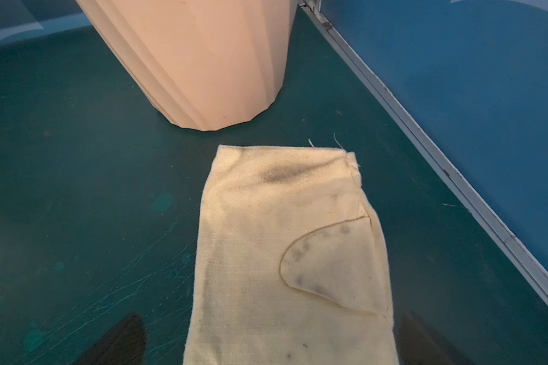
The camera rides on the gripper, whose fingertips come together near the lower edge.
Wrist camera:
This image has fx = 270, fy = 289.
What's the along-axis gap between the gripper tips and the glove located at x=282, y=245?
The glove located at x=282, y=245: 103 mm.
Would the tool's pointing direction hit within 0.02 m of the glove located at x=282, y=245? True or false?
False.
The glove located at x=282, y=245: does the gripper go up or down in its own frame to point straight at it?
The gripper should go down.
